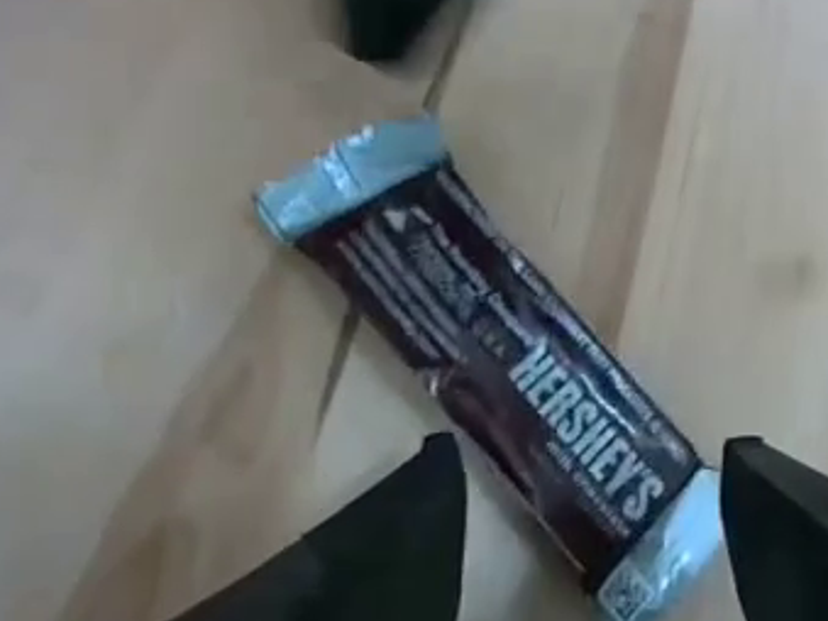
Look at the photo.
- How far off is the dark brown foil-wrapped chocolate bar at 379,213 from whoever took this picture? Spell it out.
- Thirteen centimetres.
- Do you need to move left to be aligned with the dark brown foil-wrapped chocolate bar at 379,213? Return a boolean.
- True
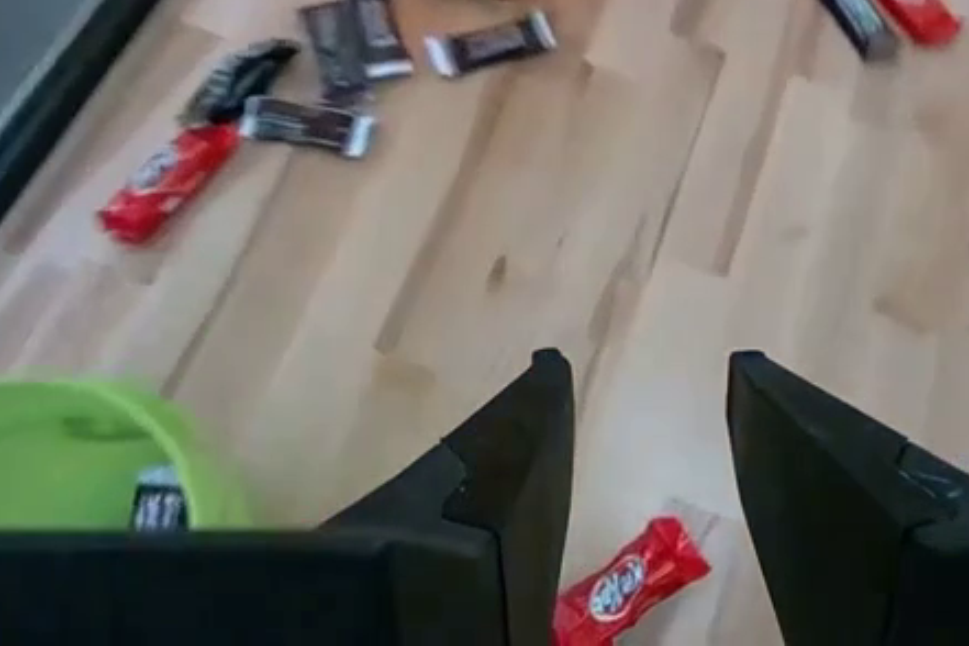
- How far off is the red candy at 183,163 from whoever took this picture? Spell it out.
- Forty-one centimetres.
- Do you need to move left to be aligned with the dark candy bar at 517,40? Return a boolean.
- True
